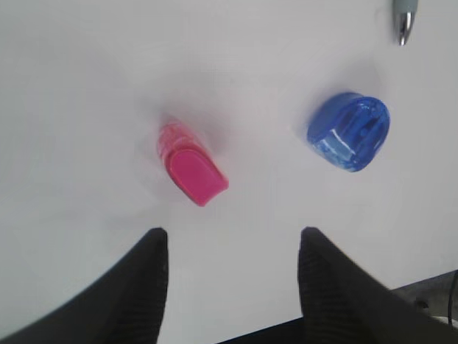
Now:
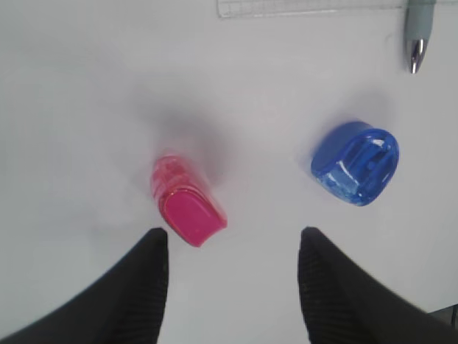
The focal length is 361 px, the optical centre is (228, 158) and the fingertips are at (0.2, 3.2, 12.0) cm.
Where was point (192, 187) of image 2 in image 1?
[196, 147]
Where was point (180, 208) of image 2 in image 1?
[185, 167]
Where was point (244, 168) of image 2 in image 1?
[244, 136]
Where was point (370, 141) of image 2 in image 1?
[362, 108]
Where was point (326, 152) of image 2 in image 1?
[320, 121]
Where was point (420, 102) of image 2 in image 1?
[409, 72]
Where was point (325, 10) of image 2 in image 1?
out of view
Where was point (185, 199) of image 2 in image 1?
[189, 158]
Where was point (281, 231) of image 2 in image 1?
[280, 198]
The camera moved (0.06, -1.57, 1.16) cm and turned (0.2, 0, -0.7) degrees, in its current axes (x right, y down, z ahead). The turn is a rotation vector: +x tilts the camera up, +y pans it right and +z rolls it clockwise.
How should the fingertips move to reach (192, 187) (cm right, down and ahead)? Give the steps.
Same point in image 1: (196, 147)
Lens distortion: small
Without the rotation = (196, 147) rotated by (-0.2, 0, 0.7) degrees = (196, 148)
Shift in y = 148 - 187 = -39 px
Pixels from centre = 148 - 158 = -10 px
Depth = (focal length · move down - pixels from centre · move ahead) / shift = (361 · (-1.57) - (-10) · 1.16) / (-39) = (-566.77 - (-11.6)) / (-39) = -555.17 / (-39) = 14.2 cm
Right of the camera = (x - centre x) · depth / focal length = (192 - 228) · 14.2 / 361 = -1.4 cm
Down from the camera = (y - centre y) · depth / focal length = (187 - 158) · 14.2 / 361 = 1.1 cm
From the fingertips = (right, down, depth) - fingertips = (-1.4, 1.1, 14.2) - (0.2, 3.2, 12.0) = (-1.6, -2.1, 2.2) cm
Would the fingertips close on that exact spot? no
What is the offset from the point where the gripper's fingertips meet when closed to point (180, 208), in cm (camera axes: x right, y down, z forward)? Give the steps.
Same point in image 1: (185, 167)
Lens distortion: small
Without the rotation = (185, 167) rotated by (-0.2, 0, 0.7) degrees = (185, 168)
Shift in y = 168 - 208 = -40 px
Pixels from centre = 168 - 158 = 10 px
Depth = (focal length · move down - pixels from centre · move ahead) / shift = (361 · (-1.57) - 10 · 1.16) / (-40) = (-566.77 - 11.6) / (-40) = -578.37 / (-40) = 14.5 cm
Right of the camera = (x - centre x) · depth / focal length = (180 - 228) · 14.5 / 361 = -1.9 cm
Down from the camera = (y - centre y) · depth / focal length = (208 - 158) · 14.5 / 361 = 2.0 cm
From the fingertips = (right, down, depth) - fingertips = (-1.9, 2.0, 14.5) - (0.2, 3.2, 12.0) = (-2.1, -1.2, 2.5) cm
Would the fingertips close on that exact spot? no
